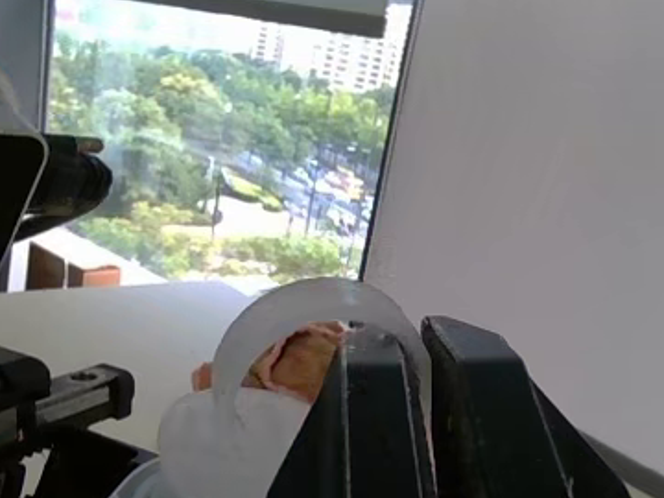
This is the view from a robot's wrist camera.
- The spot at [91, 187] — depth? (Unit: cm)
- 16.7 cm
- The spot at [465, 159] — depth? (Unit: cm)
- 80.5 cm
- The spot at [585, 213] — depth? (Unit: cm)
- 70.2 cm
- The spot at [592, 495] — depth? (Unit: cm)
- 6.3 cm
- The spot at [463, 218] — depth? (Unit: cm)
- 80.4 cm
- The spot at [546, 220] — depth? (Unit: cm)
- 73.2 cm
